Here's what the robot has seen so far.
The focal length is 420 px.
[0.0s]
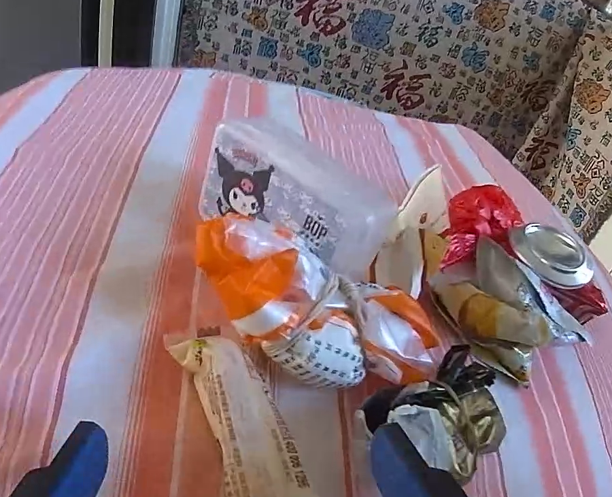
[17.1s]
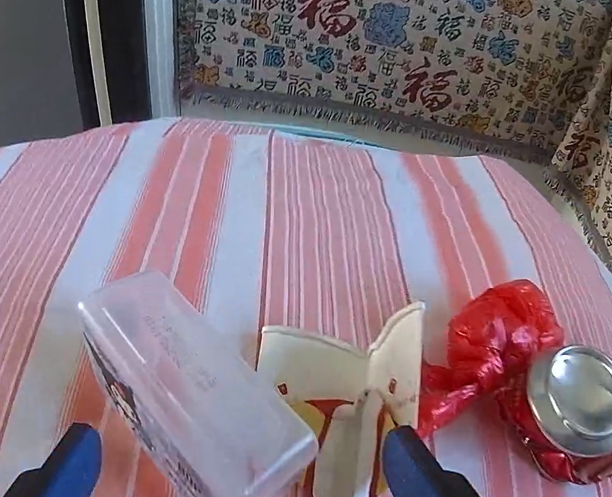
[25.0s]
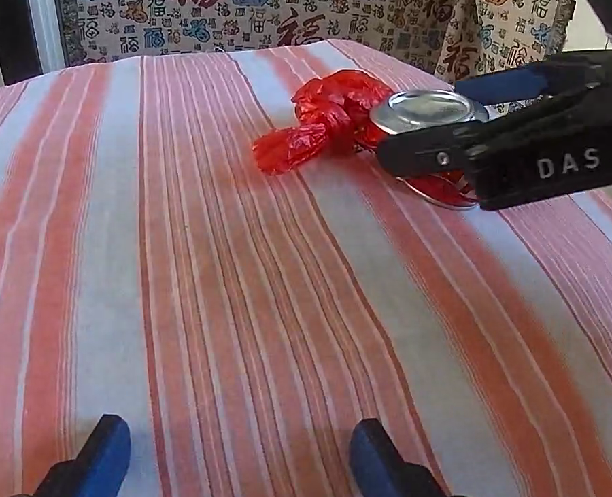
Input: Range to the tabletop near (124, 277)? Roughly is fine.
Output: 14cm
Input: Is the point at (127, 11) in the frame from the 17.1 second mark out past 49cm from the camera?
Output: yes
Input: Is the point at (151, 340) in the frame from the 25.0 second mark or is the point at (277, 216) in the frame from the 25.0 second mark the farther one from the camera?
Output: the point at (277, 216) in the frame from the 25.0 second mark
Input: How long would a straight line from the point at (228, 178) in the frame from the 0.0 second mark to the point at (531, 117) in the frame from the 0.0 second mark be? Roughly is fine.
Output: 111cm
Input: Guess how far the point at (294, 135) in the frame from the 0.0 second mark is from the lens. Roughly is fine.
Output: 19cm
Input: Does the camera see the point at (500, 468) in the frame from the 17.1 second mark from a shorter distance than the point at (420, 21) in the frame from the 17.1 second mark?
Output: yes
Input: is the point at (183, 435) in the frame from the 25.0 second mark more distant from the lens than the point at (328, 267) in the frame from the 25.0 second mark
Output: no
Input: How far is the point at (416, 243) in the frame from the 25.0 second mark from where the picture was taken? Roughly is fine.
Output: 18cm
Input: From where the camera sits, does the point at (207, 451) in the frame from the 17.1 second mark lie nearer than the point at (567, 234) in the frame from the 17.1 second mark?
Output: yes
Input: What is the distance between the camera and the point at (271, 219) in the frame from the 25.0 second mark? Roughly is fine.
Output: 18cm
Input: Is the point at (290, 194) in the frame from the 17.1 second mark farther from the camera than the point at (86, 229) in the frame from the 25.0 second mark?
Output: yes
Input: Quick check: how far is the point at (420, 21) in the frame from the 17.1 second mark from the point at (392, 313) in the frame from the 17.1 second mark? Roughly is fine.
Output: 76cm
